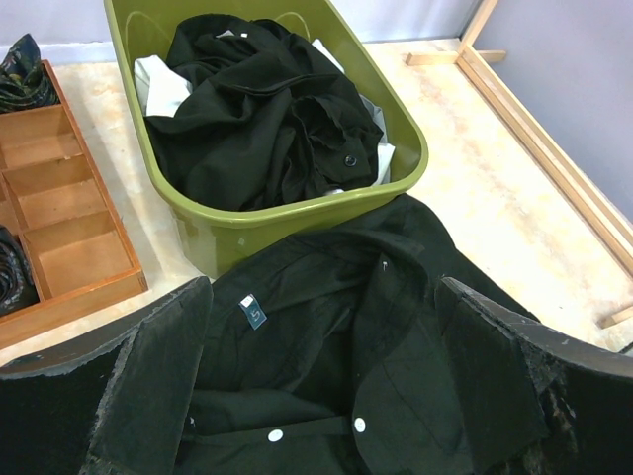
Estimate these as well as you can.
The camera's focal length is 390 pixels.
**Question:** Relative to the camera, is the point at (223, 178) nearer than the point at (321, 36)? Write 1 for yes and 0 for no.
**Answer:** 1

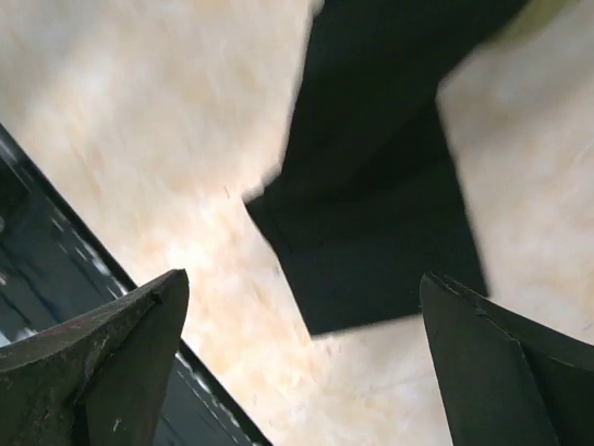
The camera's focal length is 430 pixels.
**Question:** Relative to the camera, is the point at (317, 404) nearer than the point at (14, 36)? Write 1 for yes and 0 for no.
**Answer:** 1

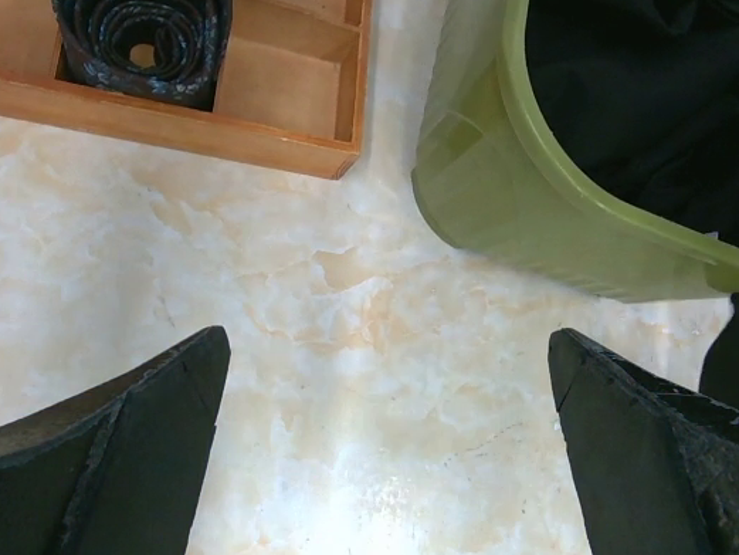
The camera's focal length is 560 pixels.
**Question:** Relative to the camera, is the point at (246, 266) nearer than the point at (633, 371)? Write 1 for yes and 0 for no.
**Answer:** 0

